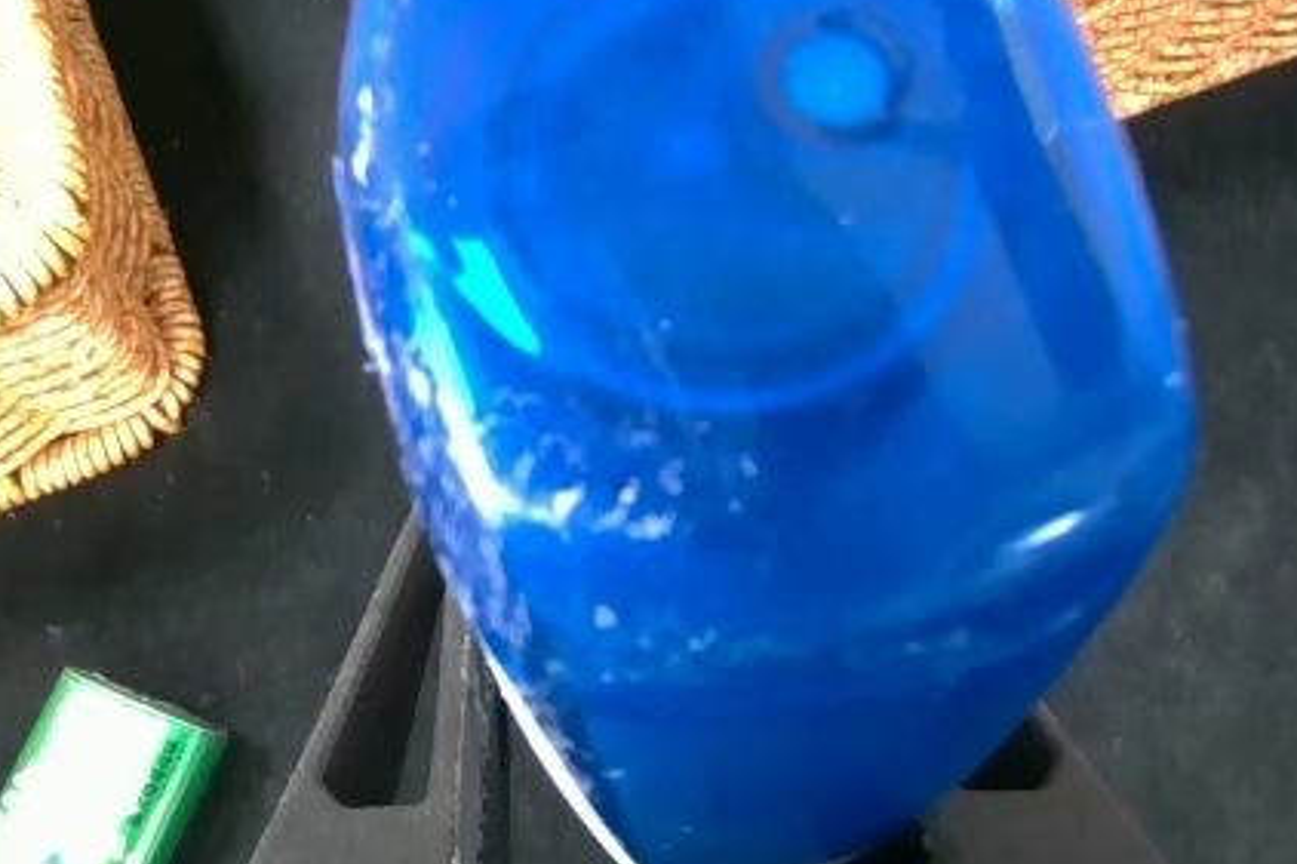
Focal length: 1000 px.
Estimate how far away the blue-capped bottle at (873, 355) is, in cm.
5.6
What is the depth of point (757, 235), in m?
0.052
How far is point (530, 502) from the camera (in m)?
0.052
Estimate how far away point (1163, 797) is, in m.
0.195
